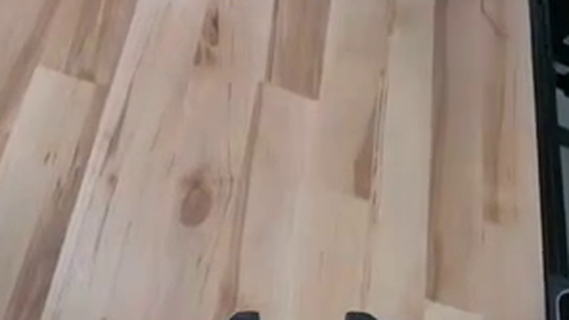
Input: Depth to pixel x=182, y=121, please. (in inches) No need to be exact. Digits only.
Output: 15
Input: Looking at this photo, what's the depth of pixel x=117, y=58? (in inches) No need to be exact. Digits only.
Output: 15
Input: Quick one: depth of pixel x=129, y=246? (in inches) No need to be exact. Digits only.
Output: 13
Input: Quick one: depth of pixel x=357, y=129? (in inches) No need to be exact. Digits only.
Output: 17
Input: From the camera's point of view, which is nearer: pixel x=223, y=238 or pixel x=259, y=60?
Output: pixel x=223, y=238
